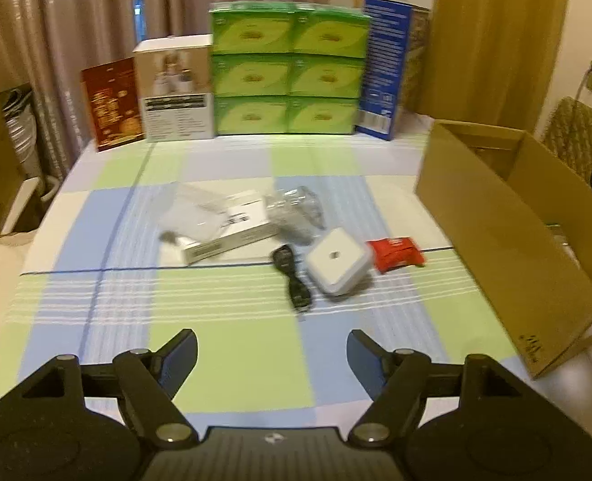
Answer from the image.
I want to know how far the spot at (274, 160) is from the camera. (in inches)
20.9 in.

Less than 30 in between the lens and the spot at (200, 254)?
yes

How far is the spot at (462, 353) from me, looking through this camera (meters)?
Close to 0.302 m.

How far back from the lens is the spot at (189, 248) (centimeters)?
It's roughly 34.6 cm from the lens.

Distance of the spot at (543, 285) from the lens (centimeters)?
26.5 cm, roughly.

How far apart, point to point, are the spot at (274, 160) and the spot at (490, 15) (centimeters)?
Estimated: 72.7 cm.

